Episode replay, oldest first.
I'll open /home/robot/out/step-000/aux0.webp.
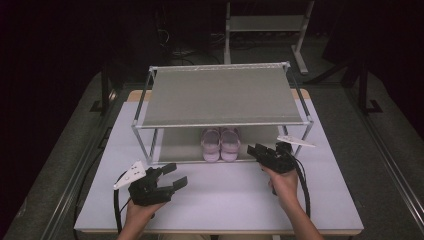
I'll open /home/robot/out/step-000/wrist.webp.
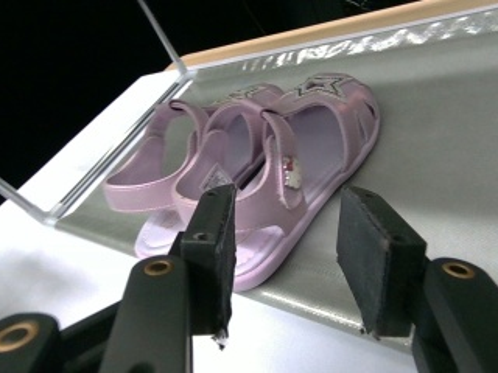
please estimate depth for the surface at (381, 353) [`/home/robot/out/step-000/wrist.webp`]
0.138 m
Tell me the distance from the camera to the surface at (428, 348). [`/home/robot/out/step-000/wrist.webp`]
0.067 m
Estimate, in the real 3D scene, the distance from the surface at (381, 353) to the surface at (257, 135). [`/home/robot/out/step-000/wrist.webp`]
0.158 m
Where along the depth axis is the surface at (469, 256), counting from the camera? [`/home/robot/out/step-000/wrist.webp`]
0.145 m
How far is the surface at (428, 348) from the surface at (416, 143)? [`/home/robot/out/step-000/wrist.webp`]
0.161 m
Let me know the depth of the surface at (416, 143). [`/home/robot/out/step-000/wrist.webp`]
0.202 m
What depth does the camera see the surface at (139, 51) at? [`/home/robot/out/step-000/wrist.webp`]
1.005 m
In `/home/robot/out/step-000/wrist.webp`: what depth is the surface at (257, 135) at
0.245 m
